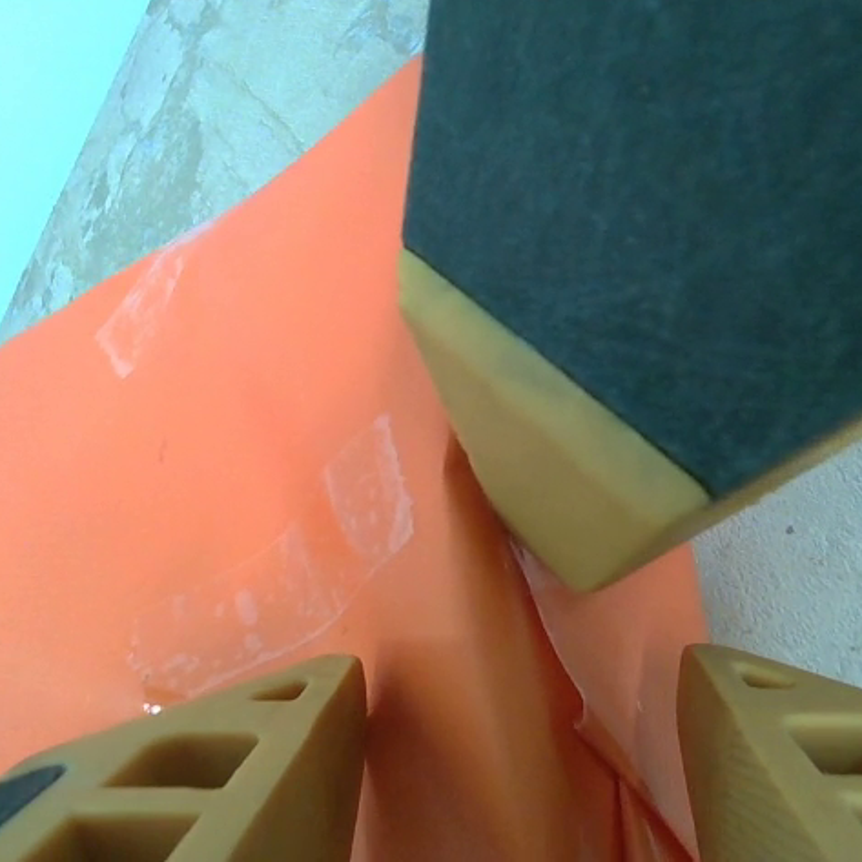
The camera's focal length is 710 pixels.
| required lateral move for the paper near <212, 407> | Left. |
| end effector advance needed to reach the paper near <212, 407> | 4.5 cm. |
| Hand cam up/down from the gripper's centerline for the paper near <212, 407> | Up. |
